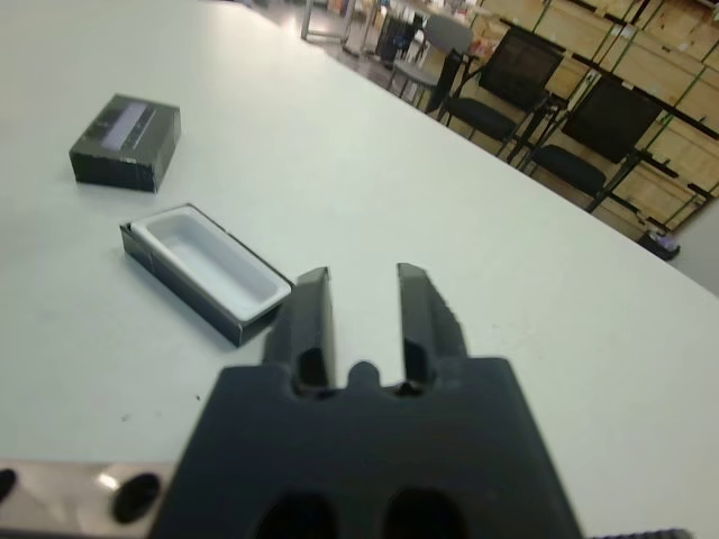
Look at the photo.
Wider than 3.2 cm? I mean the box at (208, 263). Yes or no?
yes
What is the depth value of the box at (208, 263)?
approximately 0.227 m
